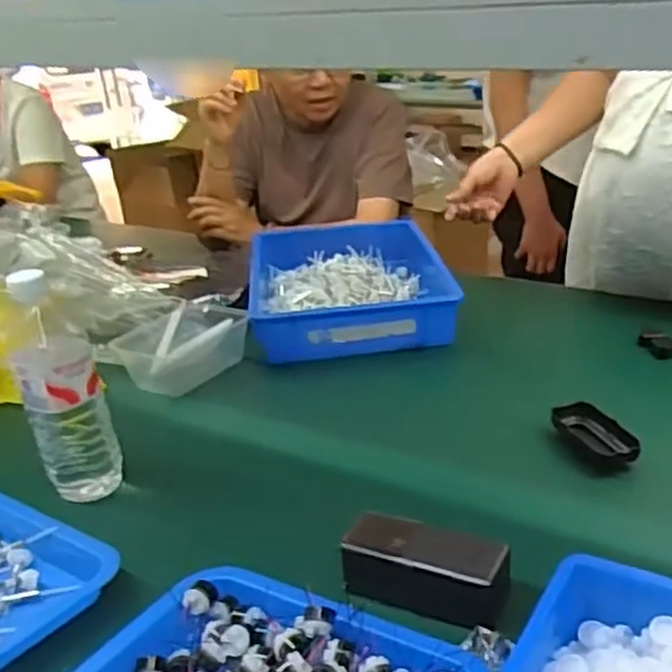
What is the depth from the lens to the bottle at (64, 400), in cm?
70.6
